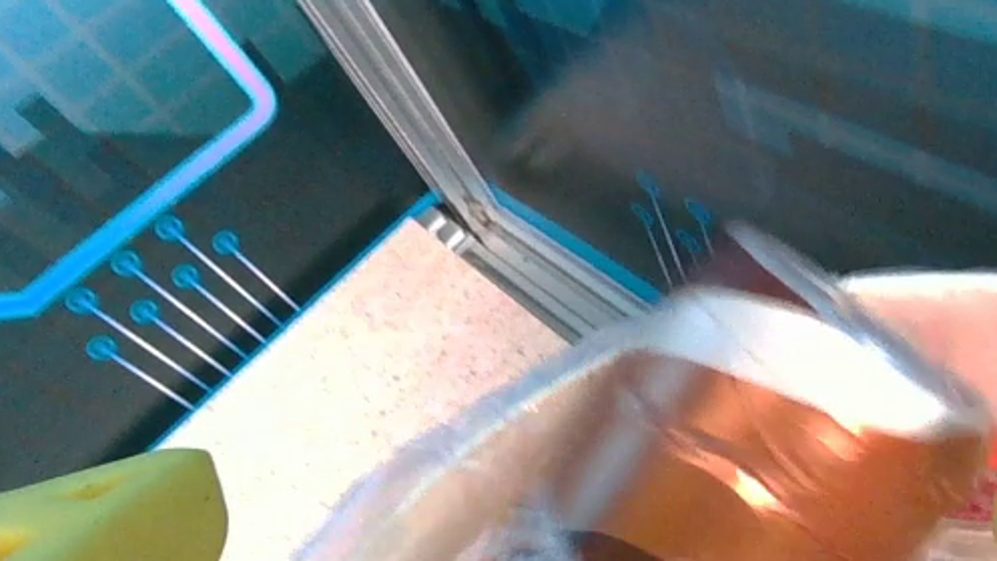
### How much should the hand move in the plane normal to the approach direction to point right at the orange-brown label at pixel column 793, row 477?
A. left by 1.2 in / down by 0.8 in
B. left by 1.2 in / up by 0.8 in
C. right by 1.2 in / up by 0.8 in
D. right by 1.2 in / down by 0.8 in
D

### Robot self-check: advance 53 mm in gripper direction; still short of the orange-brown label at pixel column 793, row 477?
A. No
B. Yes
A

